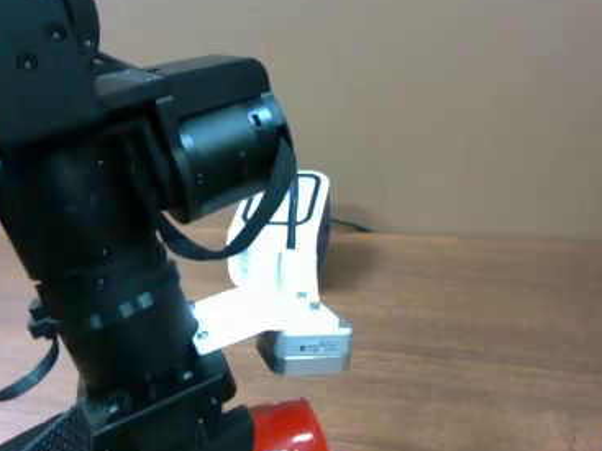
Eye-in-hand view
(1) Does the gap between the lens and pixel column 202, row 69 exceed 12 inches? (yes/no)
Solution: no
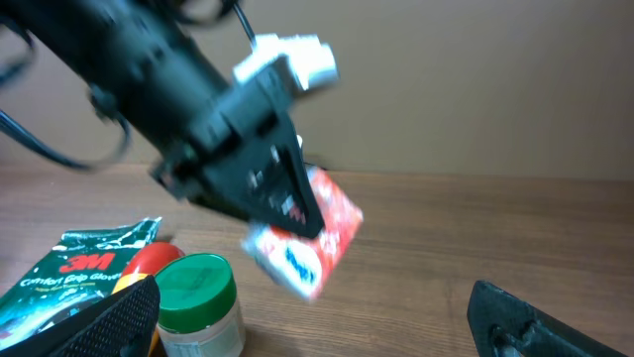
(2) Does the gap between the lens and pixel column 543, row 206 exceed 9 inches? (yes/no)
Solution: yes
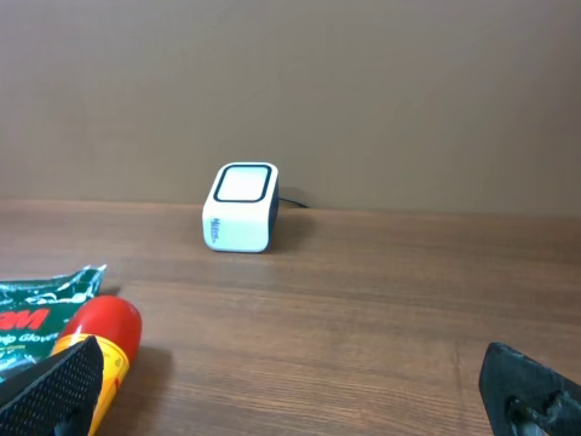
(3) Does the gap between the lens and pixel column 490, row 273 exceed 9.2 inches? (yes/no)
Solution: yes
